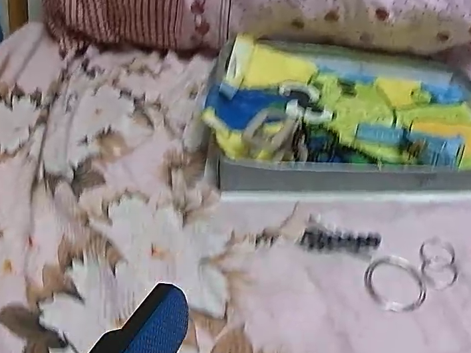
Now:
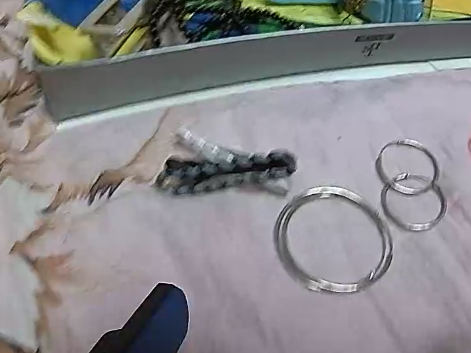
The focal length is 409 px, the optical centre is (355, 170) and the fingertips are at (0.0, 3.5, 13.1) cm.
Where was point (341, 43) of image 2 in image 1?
[405, 178]
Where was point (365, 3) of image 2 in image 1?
[420, 154]
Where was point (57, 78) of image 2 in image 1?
[234, 169]
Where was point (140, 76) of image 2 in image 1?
[286, 179]
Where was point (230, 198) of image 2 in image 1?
[342, 255]
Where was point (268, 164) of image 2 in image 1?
[365, 239]
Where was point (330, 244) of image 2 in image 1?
[393, 286]
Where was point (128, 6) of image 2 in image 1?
[271, 128]
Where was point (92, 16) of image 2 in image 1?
[249, 130]
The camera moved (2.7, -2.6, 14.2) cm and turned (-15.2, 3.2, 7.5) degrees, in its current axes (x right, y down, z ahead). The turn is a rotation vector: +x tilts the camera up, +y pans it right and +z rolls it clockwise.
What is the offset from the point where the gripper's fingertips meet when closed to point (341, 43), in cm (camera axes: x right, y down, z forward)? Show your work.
In image 1: (405, 178)
Lens distortion: too large to triangulate
Estimated depth ≈ 21.1 cm
Right of the camera ≈ -0.7 cm
Down from the camera ≈ -6.8 cm
From the fingertips = (right, down, depth) - fingertips = (-0.7, -6.8, 21.1) - (0.0, 3.5, 13.1) = (-0.7, -10.3, 8.0) cm
Between the fingers? no
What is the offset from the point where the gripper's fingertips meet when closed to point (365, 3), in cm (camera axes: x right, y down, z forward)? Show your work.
In image 1: (420, 154)
Lens distortion: too large to triangulate
Estimated depth ≈ 23.5 cm
Right of the camera ≈ 0.6 cm
Down from the camera ≈ -10.2 cm
From the fingertips = (right, down, depth) - fingertips = (0.6, -10.2, 23.5) - (0.0, 3.5, 13.1) = (0.6, -13.7, 10.4) cm
Between the fingers? no
